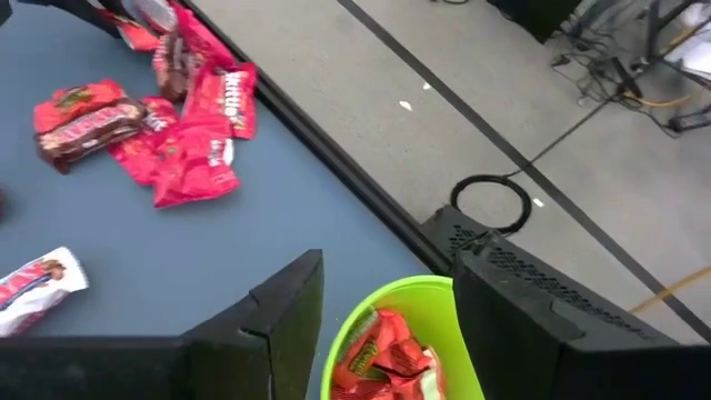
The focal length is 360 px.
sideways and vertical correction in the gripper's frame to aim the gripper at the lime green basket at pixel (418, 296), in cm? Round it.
It's 3 centimeters right and 10 centimeters down in the gripper's frame.
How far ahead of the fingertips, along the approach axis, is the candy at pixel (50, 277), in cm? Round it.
Around 13 centimeters forward.
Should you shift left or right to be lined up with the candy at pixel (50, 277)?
Hmm, left.
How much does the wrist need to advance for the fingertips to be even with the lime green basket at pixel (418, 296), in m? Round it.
Roughly 0.13 meters ahead of the tips.
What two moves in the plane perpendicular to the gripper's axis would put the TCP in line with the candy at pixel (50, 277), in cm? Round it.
To center the candy at pixel (50, 277) on the tool axis, the gripper moves 23 centimeters left and 9 centimeters down.
